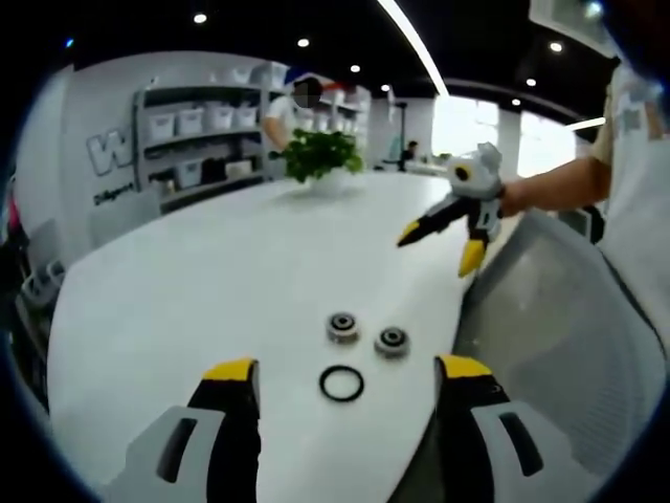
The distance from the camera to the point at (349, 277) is 16 in.
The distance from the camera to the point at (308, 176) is 35 in.
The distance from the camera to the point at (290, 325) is 11 in.
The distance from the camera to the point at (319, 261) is 17 in.
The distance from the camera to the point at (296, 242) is 20 in.
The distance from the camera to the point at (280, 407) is 7 in.
